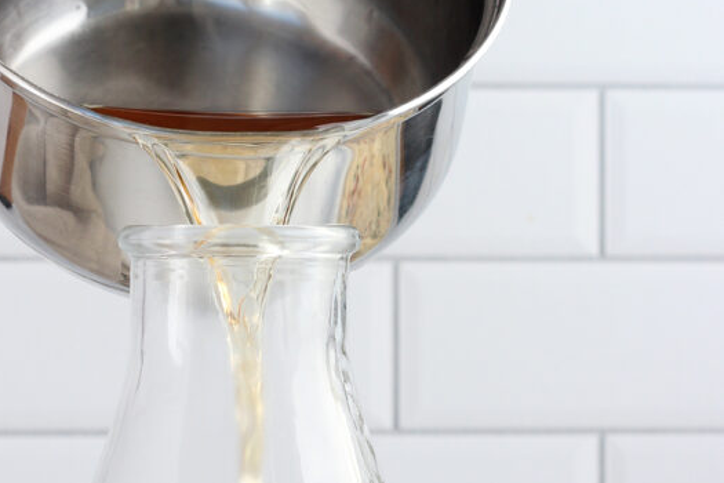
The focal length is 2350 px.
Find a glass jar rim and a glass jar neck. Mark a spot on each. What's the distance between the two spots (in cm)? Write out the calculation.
Glass jar rim: pixel (239, 240), depth ≈ 49.3 cm
Glass jar neck: pixel (236, 286), depth ≈ 50.3 cm
Offset across the image ≈ 1.0 cm
Depth offset = 50.3 − 49.3 = 1.0 cm
Distance = √(offset across the image² + depth offset²) = √(1.0² + 1.0²) = 1.4 cm
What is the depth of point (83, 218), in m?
0.539
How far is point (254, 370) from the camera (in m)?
0.503
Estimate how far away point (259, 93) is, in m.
0.604
